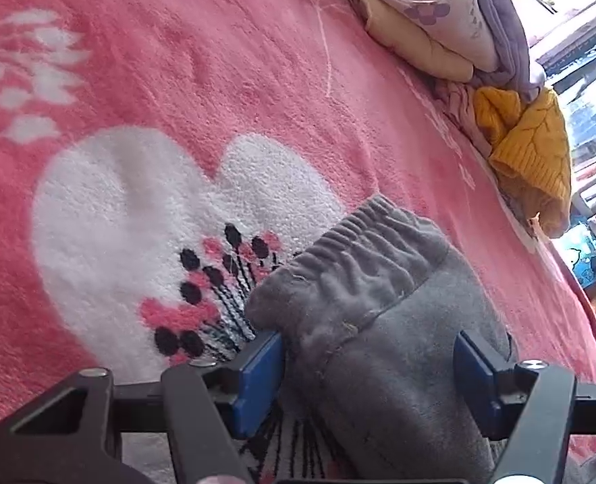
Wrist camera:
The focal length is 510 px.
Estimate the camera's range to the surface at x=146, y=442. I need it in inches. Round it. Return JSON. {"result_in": 5}
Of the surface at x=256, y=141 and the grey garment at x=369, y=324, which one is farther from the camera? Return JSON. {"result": "surface at x=256, y=141"}
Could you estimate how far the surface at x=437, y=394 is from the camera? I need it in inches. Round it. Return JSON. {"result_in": 6}
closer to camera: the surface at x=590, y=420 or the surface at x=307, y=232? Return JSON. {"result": "surface at x=590, y=420"}
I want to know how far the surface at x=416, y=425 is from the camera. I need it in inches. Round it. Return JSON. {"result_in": 5}
